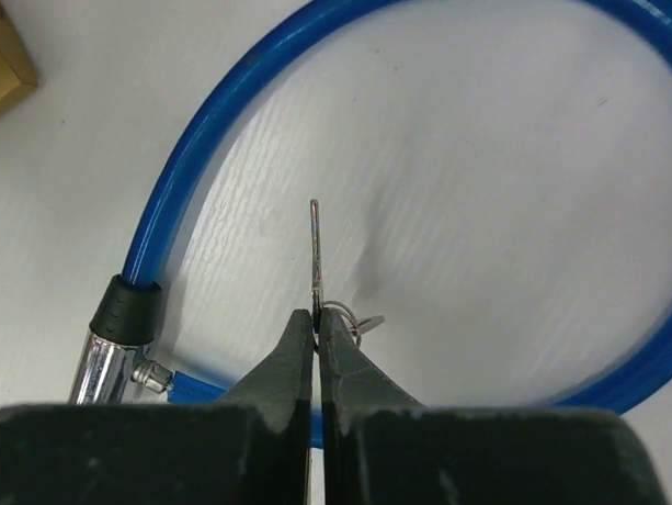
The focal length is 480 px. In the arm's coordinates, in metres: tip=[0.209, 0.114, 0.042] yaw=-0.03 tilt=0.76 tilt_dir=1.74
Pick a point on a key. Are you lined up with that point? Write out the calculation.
Key: at (315, 248)
Where the gripper would land if lowered vertically: (335, 296)
Offset right in the image ≈ -0.007 m
Offset up in the image ≈ 0.018 m
Image right, in the arm's axes = (cos(yaw), sin(yaw)) = (cos(-0.03), sin(-0.03)) = (1.000, -0.030)
Image up, in the arm's axes = (-sin(yaw), cos(yaw)) = (0.030, 1.000)
Move = offset right × image right + offset up × image up = -0.007 × (1.000, -0.030) + 0.018 × (0.030, 1.000) = (-0.006, 0.018) m
Target = tip + move = (0.209, 0.114) + (-0.006, 0.018) = (0.203, 0.132) m
Distance to move = √((-0.006)² + 0.018²) = 0.019 m
Lined up (within 0.02 m)? 0.019 < 0.02, so yes
